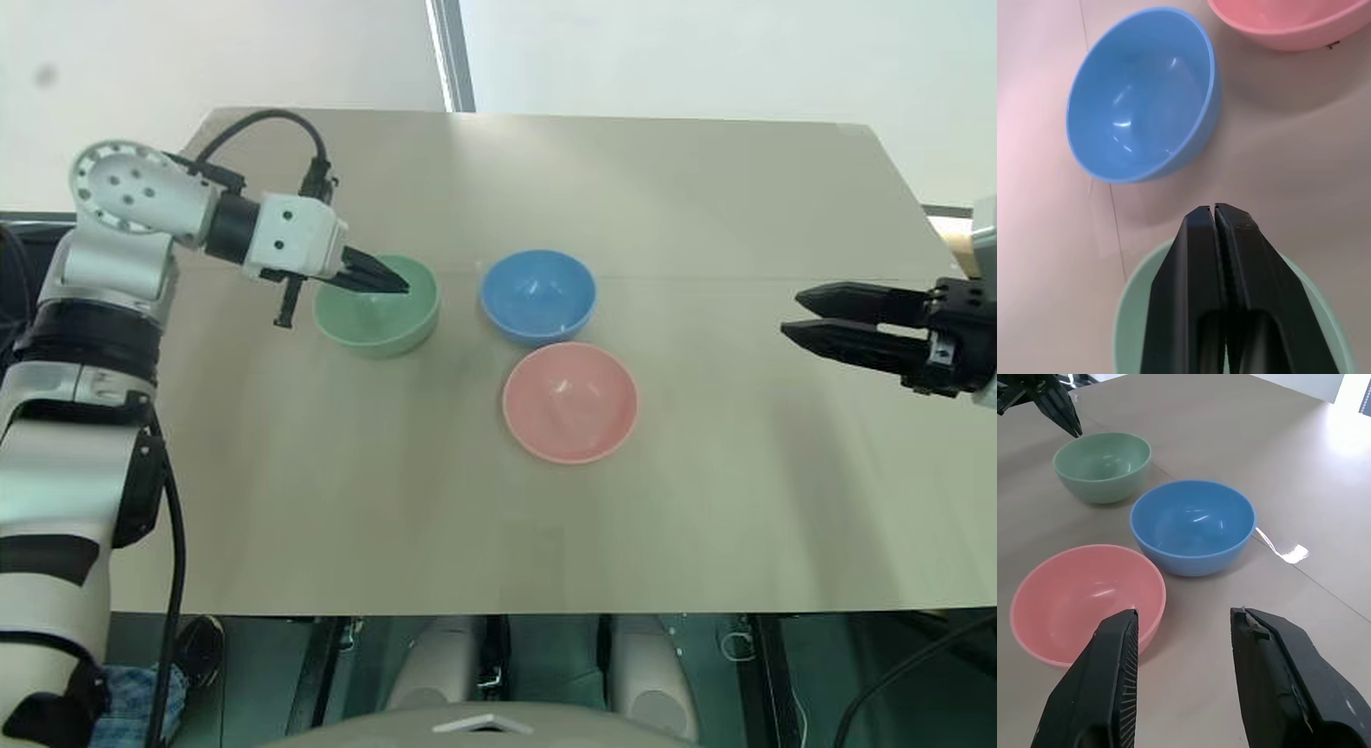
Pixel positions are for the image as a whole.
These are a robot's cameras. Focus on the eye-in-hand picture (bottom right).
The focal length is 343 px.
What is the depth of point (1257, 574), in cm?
37.2
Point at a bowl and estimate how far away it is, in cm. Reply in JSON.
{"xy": [1102, 461], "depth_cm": 50.2}
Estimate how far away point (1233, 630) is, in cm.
9.5
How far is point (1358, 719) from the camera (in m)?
0.057
